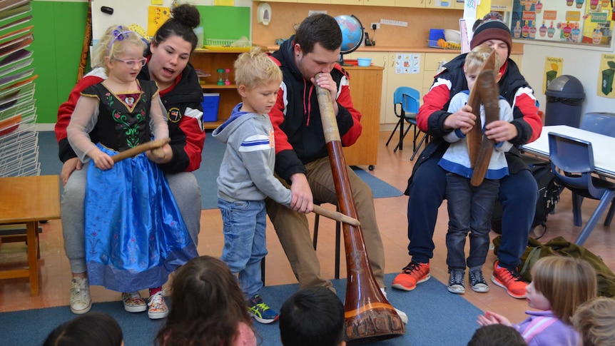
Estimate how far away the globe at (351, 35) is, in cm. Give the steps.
Opposite edges: (347, 15), (347, 54)
True size ~ 28.6 cm
Apparent size = 54 - 15 = 39 px
Focal length ~ 620 px
Depth = focal length * true size / apparent size = 620 * 28.6 / 39 = 454.7 cm
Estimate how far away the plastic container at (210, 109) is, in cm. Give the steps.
Opposite edges: (210, 93), (210, 122)
True size ~ 30.9 cm
Apparent size = 122 - 93 = 29 px
Depth = focal length * true size / apparent size = 620 * 30.9 / 29 = 660.6 cm
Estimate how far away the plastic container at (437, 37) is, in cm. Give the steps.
Opposite edges: (436, 28), (436, 47)
True size ~ 23.4 cm
Apparent size = 47 - 28 = 19 px
Depth = focal length * true size / apparent size = 620 * 23.4 / 19 = 763.6 cm
